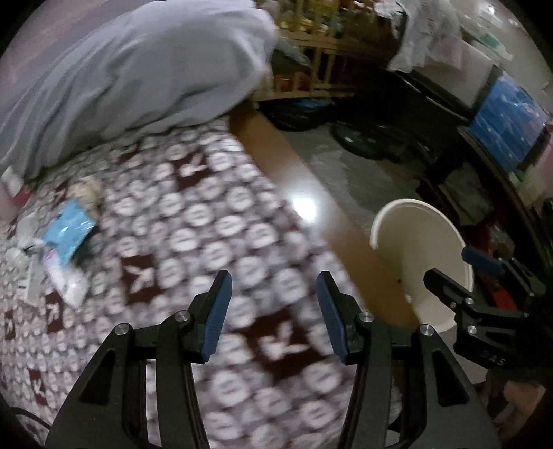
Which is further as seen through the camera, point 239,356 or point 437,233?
point 437,233

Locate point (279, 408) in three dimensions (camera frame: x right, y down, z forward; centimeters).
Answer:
(0.4, 14.4, 12.1)

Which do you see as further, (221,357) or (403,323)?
(403,323)

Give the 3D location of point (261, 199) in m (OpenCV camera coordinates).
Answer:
(-0.012, -0.027, 0.217)

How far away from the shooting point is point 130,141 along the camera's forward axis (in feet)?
0.888

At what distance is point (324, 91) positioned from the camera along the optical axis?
0.902m

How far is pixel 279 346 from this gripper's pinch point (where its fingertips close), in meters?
0.064

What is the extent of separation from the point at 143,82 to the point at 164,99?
4.1 centimetres

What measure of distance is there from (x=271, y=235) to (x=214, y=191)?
0.084 meters

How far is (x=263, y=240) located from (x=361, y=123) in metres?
1.198

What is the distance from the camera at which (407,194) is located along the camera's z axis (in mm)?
884

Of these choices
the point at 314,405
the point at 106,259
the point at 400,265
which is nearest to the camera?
the point at 314,405

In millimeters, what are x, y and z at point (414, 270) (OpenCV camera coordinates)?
(369, 117, 460)

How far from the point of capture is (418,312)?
0.396m

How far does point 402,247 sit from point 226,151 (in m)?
0.469

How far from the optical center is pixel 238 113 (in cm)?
32.3

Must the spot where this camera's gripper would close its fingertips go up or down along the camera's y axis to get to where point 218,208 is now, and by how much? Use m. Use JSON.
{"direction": "up", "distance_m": 0.053}

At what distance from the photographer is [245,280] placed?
176mm

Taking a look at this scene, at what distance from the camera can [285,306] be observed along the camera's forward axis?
6.43 inches

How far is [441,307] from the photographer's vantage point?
0.322m

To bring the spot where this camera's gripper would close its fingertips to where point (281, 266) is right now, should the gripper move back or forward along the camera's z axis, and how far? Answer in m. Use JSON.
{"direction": "forward", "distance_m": 0.048}

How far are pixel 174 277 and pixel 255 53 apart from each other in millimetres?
306

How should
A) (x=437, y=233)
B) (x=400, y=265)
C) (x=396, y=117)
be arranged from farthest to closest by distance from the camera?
(x=396, y=117) > (x=400, y=265) > (x=437, y=233)

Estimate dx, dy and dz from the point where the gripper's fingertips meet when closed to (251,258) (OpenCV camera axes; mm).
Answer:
(-19, -6, 56)

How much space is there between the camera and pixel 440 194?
2.536 feet

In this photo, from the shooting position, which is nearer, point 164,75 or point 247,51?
point 164,75

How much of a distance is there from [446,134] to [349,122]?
579mm
